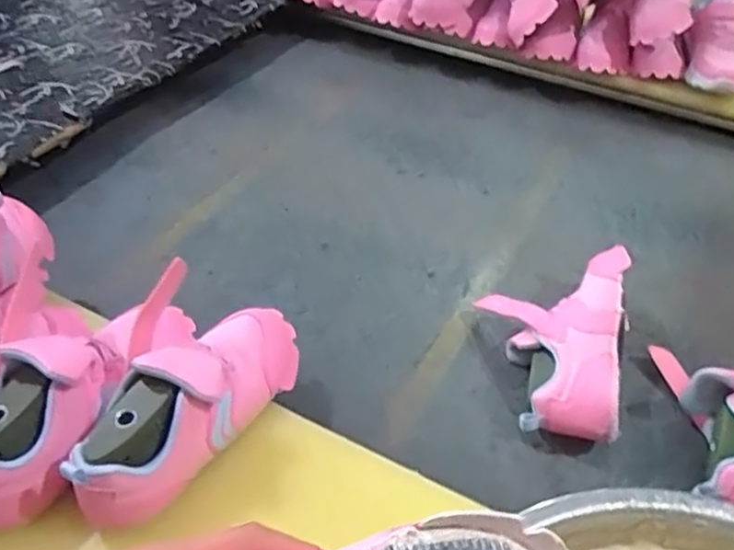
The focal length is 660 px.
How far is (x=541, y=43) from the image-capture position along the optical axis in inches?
40.99

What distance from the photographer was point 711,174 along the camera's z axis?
35.59 inches

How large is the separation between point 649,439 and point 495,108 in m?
0.60

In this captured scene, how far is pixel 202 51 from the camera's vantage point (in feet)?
3.42

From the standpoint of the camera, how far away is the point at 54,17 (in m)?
1.11

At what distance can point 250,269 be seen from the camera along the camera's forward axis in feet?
2.50

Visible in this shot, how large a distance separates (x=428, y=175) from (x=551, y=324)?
0.34 m

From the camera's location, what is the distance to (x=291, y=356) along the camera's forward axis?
584 mm

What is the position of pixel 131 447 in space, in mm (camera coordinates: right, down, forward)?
(-161, 118, 452)

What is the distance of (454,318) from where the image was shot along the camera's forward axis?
2.335ft

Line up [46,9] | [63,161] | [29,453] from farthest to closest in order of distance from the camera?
1. [46,9]
2. [63,161]
3. [29,453]

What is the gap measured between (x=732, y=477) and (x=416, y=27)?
83.6 centimetres

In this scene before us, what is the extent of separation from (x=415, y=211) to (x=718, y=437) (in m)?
0.42

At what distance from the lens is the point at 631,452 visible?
1.958ft

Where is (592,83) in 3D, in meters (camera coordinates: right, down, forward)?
(0.357, -0.304, 1.045)

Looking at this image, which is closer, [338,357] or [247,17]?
[338,357]

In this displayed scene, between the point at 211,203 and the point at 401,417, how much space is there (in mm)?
387

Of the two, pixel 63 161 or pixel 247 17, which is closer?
pixel 63 161

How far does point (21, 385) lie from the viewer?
18.64 inches

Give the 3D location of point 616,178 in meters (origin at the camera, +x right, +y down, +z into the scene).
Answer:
(0.338, -0.130, 0.895)

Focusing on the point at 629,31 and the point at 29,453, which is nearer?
the point at 29,453

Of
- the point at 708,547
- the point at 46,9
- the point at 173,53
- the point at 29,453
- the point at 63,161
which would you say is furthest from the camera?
the point at 46,9

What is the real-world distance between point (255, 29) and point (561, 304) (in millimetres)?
778
